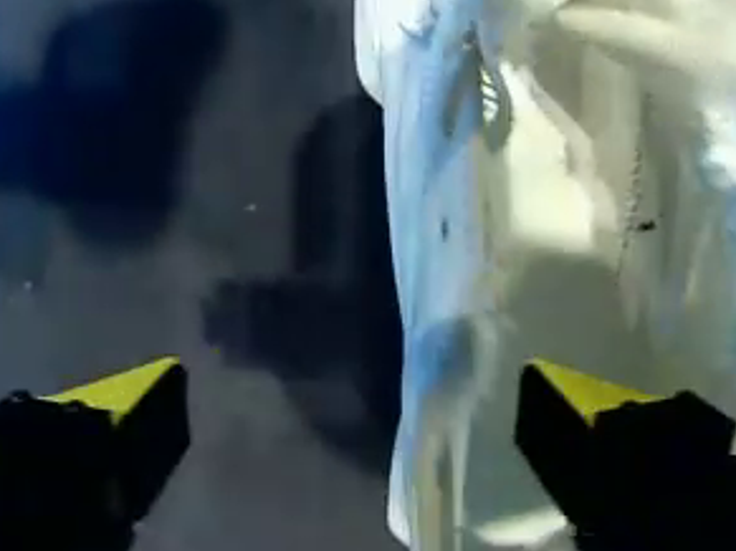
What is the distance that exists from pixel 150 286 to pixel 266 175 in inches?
2.61

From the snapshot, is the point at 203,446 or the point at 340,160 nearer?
the point at 340,160

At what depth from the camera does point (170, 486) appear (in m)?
0.214

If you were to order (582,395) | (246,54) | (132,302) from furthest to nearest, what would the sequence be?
(132,302) > (246,54) > (582,395)

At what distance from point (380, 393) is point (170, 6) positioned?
171mm

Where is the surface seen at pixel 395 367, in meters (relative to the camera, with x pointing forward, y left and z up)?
(0.191, -0.010, -0.034)

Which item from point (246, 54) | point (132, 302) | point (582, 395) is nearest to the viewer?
point (582, 395)

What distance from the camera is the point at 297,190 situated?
187mm

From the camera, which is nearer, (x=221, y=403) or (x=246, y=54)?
(x=246, y=54)

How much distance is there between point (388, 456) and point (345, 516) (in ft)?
0.115

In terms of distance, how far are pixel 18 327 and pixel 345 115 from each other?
0.598 feet

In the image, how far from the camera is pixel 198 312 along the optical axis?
19.9 centimetres

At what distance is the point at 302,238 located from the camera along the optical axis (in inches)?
7.45

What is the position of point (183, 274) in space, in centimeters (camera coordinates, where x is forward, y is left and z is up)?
(19.8, 7.1, -0.1)

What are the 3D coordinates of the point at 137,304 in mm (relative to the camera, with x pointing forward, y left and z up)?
(203, 92, -15)

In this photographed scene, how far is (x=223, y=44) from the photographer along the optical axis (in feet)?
0.600

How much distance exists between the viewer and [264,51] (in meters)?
0.181

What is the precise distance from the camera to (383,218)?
18.4 centimetres

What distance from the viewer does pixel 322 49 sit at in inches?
7.03

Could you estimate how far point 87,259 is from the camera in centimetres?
20.4

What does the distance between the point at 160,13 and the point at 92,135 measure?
5.8cm

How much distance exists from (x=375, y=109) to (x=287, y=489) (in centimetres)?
15.2

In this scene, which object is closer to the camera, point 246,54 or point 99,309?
point 246,54
